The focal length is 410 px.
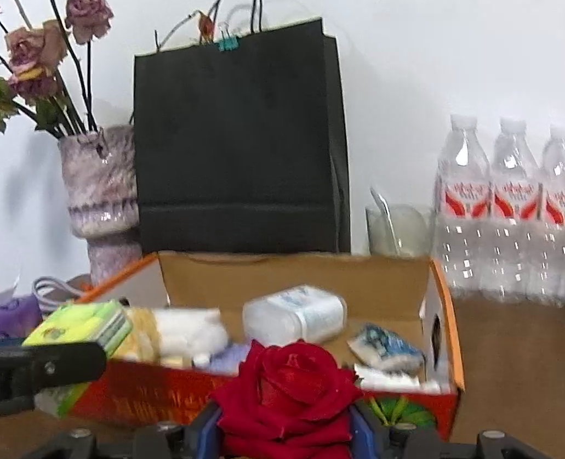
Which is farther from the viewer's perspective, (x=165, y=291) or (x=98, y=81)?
(x=98, y=81)

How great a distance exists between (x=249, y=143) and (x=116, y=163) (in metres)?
0.20

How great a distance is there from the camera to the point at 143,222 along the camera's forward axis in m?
0.50

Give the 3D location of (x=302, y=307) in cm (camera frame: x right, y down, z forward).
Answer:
(1.8, 7.1, 36.4)

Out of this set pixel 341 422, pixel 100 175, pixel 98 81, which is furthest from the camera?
pixel 98 81

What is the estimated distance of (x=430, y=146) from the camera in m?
0.49

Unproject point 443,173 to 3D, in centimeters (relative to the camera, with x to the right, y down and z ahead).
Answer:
(18.4, -7.1, 44.8)

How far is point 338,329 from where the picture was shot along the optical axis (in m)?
0.39

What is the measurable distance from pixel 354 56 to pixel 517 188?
0.26 m

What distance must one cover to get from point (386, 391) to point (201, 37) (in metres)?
0.46

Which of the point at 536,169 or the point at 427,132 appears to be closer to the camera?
the point at 536,169

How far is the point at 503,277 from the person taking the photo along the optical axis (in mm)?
456

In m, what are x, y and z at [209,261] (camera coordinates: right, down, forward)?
(-0.084, 0.036, 0.468)

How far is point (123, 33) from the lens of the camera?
57.2 cm

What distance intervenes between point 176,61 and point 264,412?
0.45 metres

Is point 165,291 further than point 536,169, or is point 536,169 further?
point 165,291

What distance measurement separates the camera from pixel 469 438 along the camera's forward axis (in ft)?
0.78

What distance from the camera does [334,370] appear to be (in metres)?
0.12

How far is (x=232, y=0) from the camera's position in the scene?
0.51 m

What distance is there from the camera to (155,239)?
1.646ft

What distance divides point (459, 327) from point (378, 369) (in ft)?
0.48

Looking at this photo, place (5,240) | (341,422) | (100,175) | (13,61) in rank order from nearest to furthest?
(341,422) < (13,61) < (100,175) < (5,240)

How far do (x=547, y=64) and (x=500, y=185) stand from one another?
185mm
